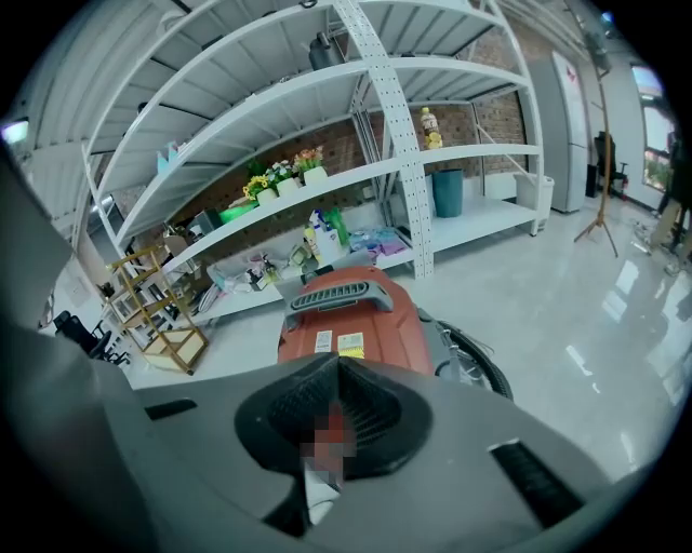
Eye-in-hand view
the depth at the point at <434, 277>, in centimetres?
about 82.7 cm
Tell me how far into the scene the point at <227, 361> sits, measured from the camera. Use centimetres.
about 80.9 cm
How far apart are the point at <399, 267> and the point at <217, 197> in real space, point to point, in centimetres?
about 157.3 cm
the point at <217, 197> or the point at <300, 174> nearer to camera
the point at <300, 174>
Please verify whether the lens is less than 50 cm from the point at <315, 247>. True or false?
false
